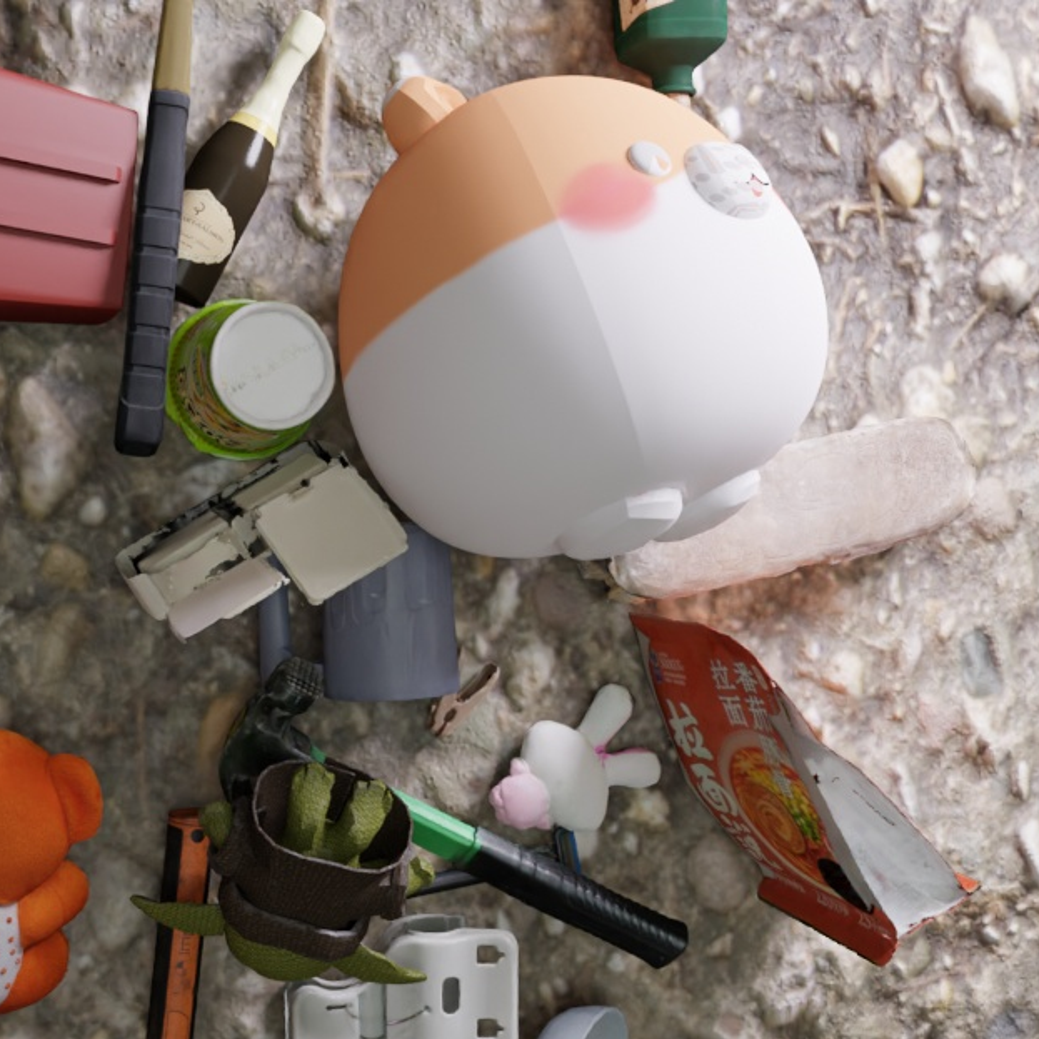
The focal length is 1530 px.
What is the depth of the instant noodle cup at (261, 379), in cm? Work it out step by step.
Edges: (165, 379), (336, 379)
Physical size: about 9.8 cm
Apparent size = 336 - 165 = 171 px
Depth = focal length * physical size / apparent size = 1530 * 9.8 / 171 = 87.7 cm
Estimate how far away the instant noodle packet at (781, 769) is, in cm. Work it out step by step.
Edges: (633, 614), (930, 918)
Physical size: about 26.4 cm
Apparent size = sqrt((930 - 633)^2 + (918 - 614)^2) = 425 px
Depth = focal length * physical size / apparent size = 1530 * 26.4 / 425 = 95.0 cm
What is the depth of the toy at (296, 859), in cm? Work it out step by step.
Edges: (131, 897), (404, 897)
Physical size: about 15.7 cm
Apparent size = 404 - 131 = 273 px
Depth = focal length * physical size / apparent size = 1530 * 15.7 / 273 = 88.0 cm
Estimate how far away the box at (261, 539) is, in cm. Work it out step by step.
Edges: (153, 618), (371, 486)
Physical size: about 14.2 cm
Apparent size = sqrt((371 - 153)^2 + (618 - 486)^2) = 255 px
Depth = focal length * physical size / apparent size = 1530 * 14.2 / 255 = 85.2 cm
